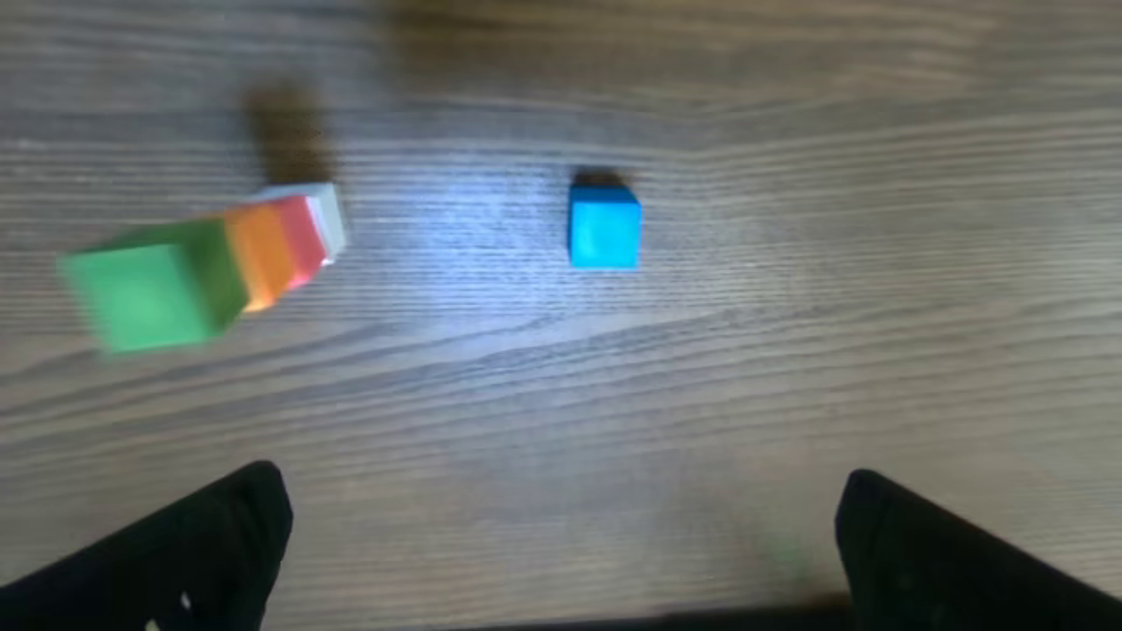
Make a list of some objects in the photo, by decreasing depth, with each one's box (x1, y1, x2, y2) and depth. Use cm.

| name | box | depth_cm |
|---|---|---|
| blue cube | [570, 186, 642, 270] | 21.4 |
| orange cube | [224, 205, 295, 312] | 16.6 |
| green cube | [61, 219, 247, 352] | 13.5 |

